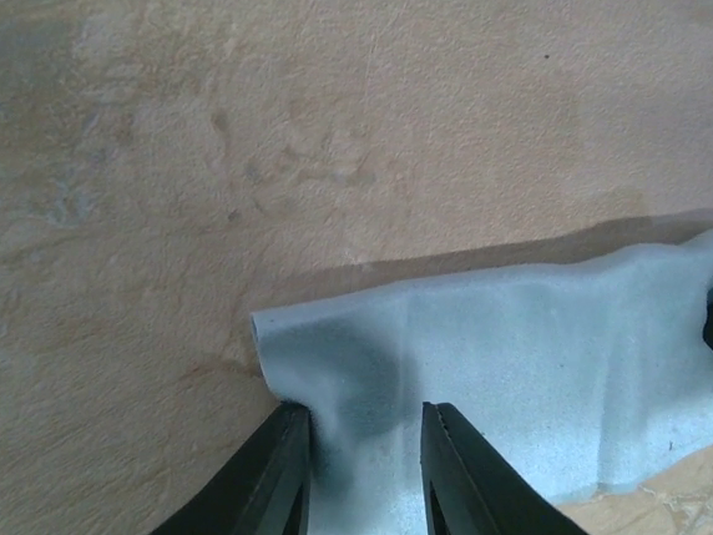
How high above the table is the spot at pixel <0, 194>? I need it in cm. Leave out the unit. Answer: 0.0
